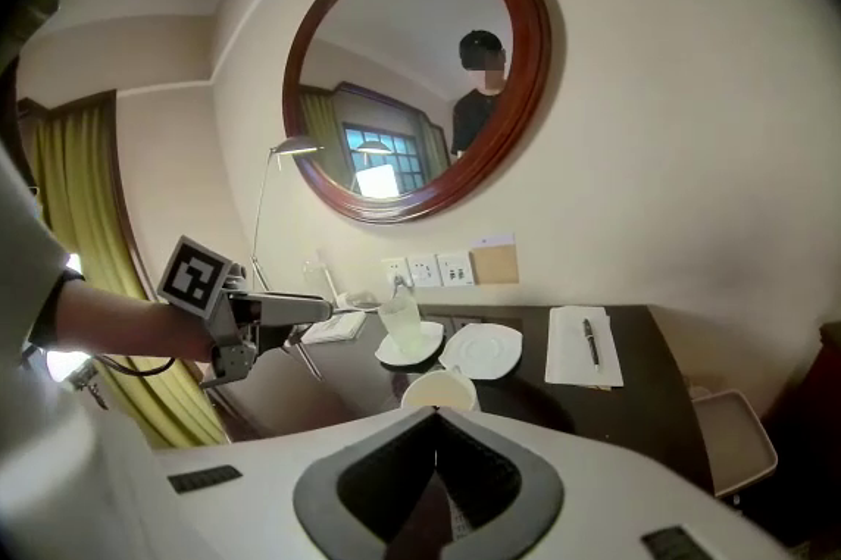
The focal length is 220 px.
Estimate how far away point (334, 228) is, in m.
0.691
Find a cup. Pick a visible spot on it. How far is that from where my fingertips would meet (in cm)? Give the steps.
Where the fingertips would meet: pixel (422, 396), depth ≈ 10.7 cm
Cup: pixel (435, 390), depth ≈ 25.1 cm
Forward = object depth − fingertip depth = 25.1 − 10.7 = 14.4 cm
Right of the fingertips ≈ 0.6 cm
Down from the fingertips ≈ 6.4 cm
Distance = √(forward² + right² + down²) = √(14.4² + 0.6² + 6.4²) = 15.8 cm
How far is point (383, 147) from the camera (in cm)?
48.1
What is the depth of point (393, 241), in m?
0.608
